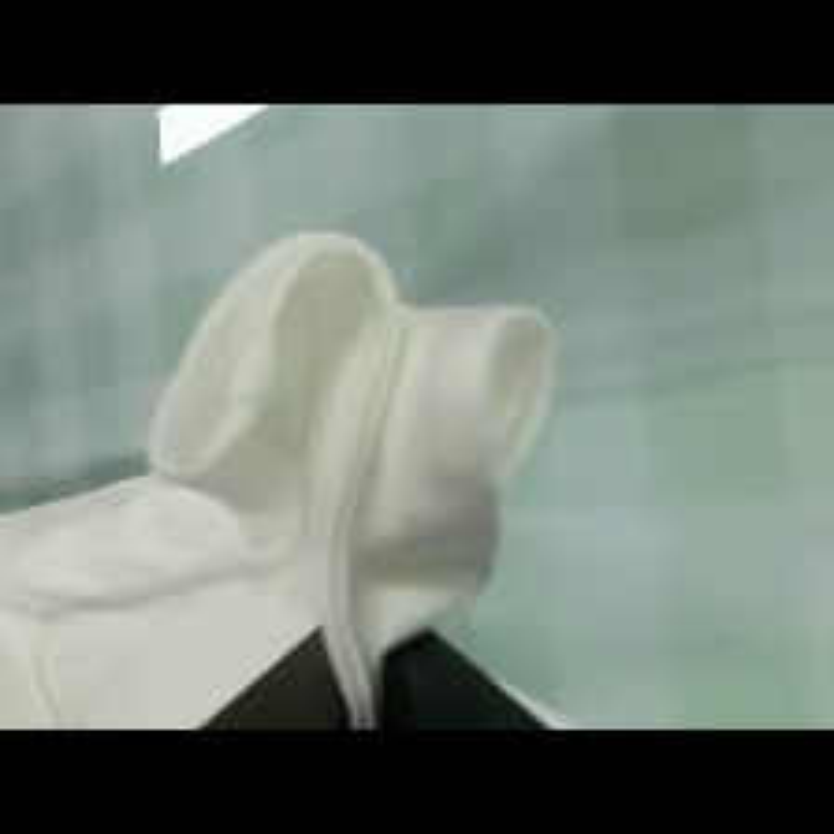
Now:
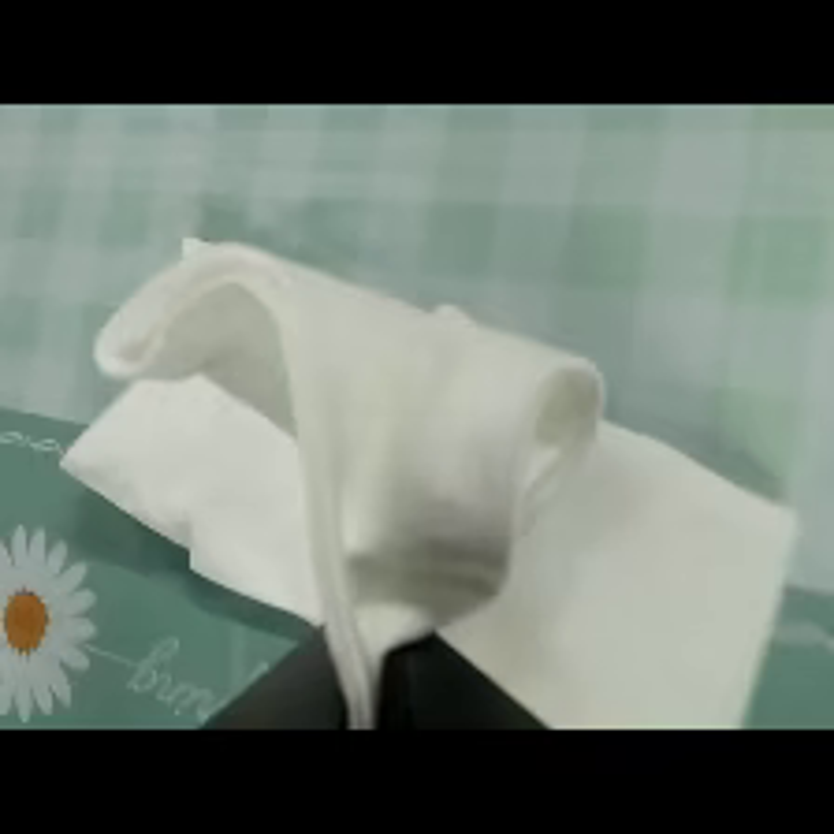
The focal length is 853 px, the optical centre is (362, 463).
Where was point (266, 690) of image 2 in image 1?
on the gripper
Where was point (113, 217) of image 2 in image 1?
out of view
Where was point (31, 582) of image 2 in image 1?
out of view
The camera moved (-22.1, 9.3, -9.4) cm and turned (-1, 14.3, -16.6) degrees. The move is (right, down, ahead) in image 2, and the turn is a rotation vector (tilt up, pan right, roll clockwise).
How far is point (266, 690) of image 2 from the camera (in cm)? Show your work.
In image 1: it moves with the camera, so can't triangulate
Estimated depth ≈ 14.6 cm
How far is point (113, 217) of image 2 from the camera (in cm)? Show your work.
In image 1: out of view, so can't triangulate
Estimated depth ≈ 58.5 cm
